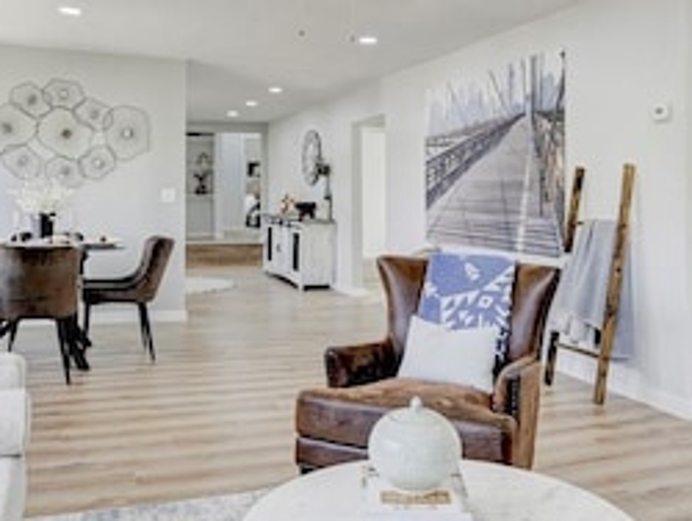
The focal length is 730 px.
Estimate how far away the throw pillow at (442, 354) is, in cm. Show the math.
Edge pixels: (405, 344), (496, 360)
Actual size ≈ 35.0 cm
Apparent size = √((496 - 405)² + (360 - 344)²) = 92 px
Distance from the camera = focal length × actual size / apparent size = 730 × 35.0 / 92 = 277.7 cm
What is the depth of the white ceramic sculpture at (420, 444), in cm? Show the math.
Edge pixels: (415, 396), (415, 492)
Actual size ≈ 19.5 cm
Apparent size = 492 - 396 = 96 px
Distance from the camera = focal length × actual size / apparent size = 730 × 19.5 / 96 = 148.3 cm
